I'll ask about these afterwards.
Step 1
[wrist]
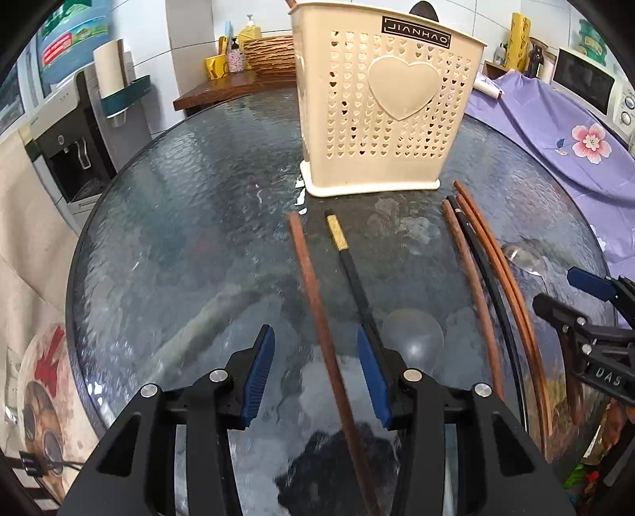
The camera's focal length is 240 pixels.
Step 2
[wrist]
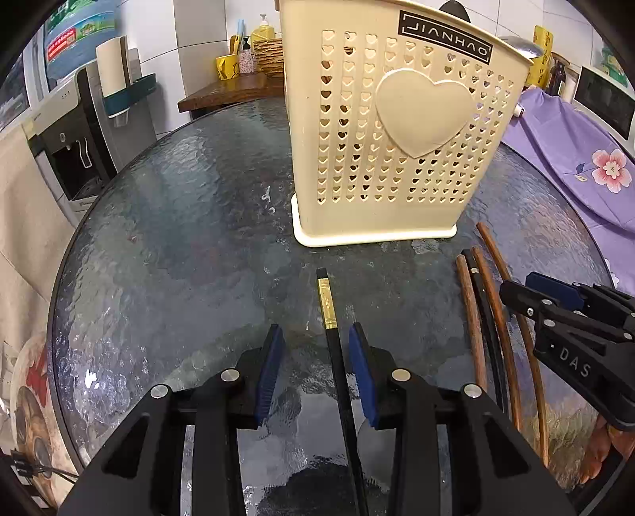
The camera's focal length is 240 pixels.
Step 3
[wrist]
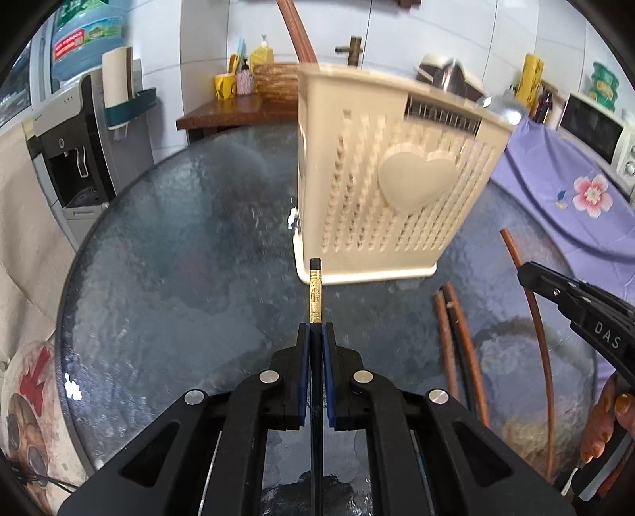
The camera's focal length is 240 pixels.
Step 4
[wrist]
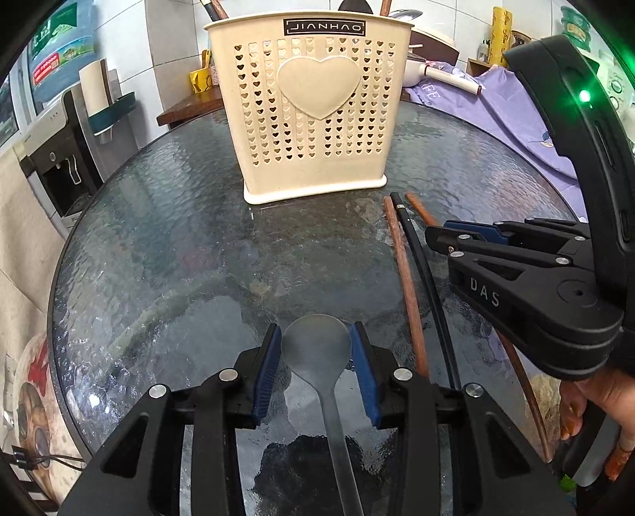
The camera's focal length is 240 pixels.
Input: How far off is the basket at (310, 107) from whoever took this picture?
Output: ~0.144 m
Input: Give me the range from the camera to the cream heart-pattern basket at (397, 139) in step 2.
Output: ~0.107 m
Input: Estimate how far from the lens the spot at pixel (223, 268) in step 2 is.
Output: ~0.159 m
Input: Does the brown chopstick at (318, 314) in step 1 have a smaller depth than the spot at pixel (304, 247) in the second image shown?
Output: yes
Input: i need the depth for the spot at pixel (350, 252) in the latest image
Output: ~0.168 m
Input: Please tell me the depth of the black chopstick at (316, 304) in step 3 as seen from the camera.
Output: ~0.134 m
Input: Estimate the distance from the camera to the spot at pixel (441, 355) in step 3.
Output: ~0.164 m
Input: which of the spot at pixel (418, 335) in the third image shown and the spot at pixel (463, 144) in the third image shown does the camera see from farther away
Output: the spot at pixel (418, 335) in the third image shown
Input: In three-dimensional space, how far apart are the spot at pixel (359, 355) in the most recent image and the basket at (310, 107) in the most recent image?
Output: ~0.158 m
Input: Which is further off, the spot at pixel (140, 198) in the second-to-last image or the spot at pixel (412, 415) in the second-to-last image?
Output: the spot at pixel (140, 198) in the second-to-last image
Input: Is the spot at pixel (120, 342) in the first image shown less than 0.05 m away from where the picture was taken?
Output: no
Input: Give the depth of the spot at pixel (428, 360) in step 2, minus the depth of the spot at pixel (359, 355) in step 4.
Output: 0.026 m
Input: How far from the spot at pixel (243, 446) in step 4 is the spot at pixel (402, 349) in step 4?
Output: ~0.100 m
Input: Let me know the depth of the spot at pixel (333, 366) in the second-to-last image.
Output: ~0.085 m
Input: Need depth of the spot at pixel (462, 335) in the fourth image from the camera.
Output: ~0.126 m
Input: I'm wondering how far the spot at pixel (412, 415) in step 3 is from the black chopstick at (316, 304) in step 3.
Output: ~0.082 m
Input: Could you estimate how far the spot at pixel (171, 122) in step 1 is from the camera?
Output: ~0.631 m
